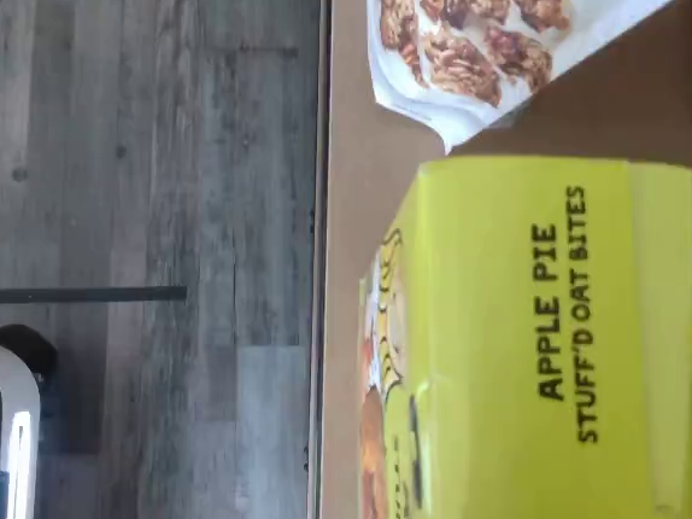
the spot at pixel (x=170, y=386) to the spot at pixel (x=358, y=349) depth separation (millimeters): 702
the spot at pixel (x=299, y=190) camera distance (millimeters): 1016
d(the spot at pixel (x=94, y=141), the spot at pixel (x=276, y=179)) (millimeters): 254
